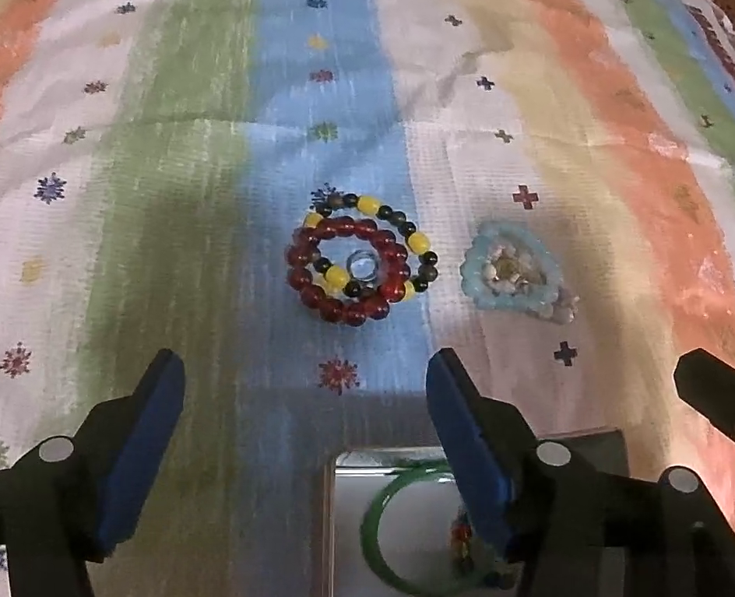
Judge whether the point at <623, 5> lies more than 0.31m away from the camera. (yes/no) yes
Is it the case that the point at <536, 366> lies farther from the camera than the point at <459, 169>? (yes/no) no
The point at <704, 307> — depth? 0.323m
The point at <574, 293> — depth? 0.300m
